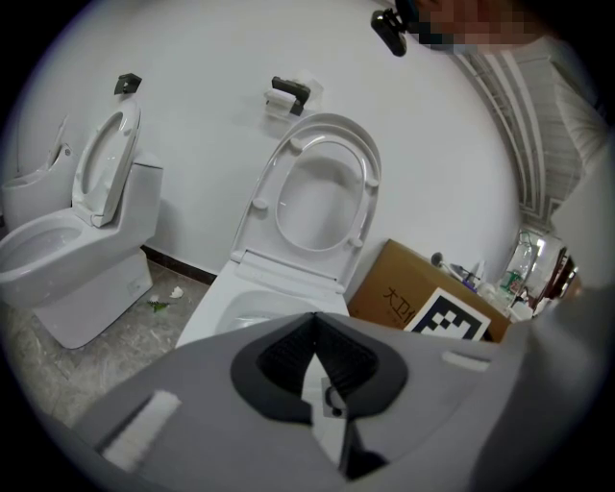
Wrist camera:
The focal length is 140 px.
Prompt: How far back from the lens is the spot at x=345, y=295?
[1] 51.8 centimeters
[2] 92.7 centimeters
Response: 2

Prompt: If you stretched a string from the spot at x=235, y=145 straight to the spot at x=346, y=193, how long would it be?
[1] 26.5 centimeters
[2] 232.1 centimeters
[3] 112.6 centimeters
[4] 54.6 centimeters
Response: 4

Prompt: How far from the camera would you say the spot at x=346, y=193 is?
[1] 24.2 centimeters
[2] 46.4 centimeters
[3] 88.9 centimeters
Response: 2

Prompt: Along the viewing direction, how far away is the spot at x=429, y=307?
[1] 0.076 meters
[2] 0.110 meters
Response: 2

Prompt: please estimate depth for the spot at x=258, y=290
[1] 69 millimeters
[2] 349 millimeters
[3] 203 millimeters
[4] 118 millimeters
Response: 2

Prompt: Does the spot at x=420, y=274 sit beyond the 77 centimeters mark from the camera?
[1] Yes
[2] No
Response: 2

